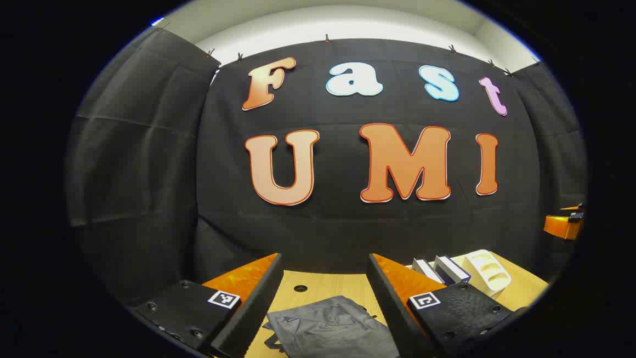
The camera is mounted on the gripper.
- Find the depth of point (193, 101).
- 69.8 cm
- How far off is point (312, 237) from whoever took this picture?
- 66.6 cm
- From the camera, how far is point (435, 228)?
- 54.5 cm
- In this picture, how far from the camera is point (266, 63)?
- 68.1 cm
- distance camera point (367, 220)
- 61.9 cm
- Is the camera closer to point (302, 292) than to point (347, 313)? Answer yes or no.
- no
